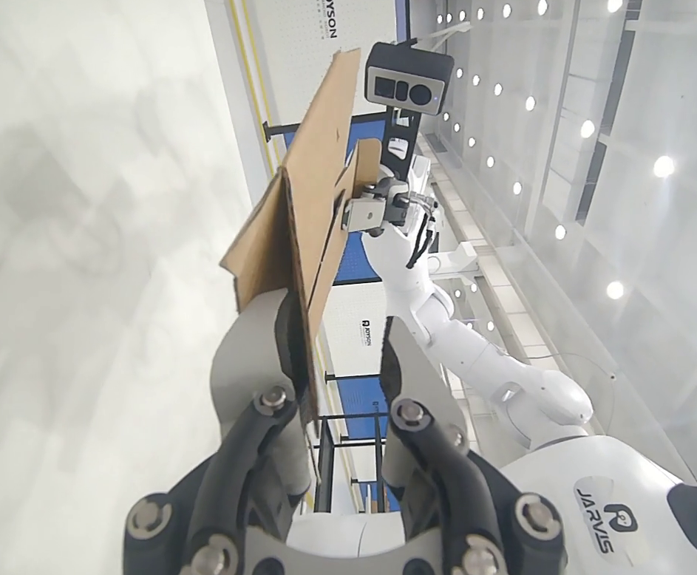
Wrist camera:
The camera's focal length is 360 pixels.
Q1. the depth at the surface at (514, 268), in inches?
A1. 228.1 in.

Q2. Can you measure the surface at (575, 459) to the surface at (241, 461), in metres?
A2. 0.518 m.

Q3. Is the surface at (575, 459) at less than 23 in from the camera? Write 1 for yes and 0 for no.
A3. 1

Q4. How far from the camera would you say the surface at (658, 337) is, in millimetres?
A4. 3385 mm.

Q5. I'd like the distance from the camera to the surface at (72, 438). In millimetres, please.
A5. 218 mm.

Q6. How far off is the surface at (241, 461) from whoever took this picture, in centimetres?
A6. 7.1 cm.

